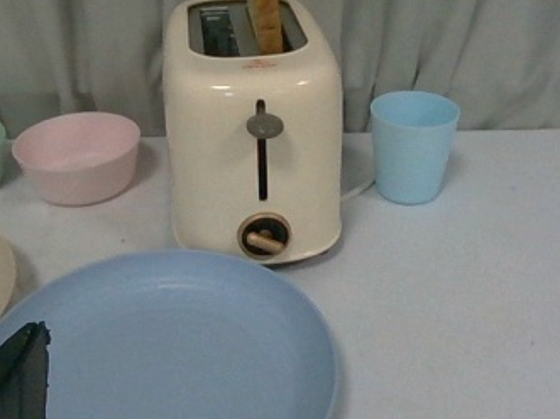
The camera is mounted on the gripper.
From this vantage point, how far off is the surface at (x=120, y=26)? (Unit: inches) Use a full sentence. The distance between the lens and the surface at (x=120, y=26) is 24.1 in.
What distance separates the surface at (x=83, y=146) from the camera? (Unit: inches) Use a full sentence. Relative to the camera, the surface at (x=83, y=146) sits at a depth of 25.9 in.
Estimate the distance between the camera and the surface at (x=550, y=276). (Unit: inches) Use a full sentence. From where the picture was taken, the surface at (x=550, y=276) is about 20.8 in away.
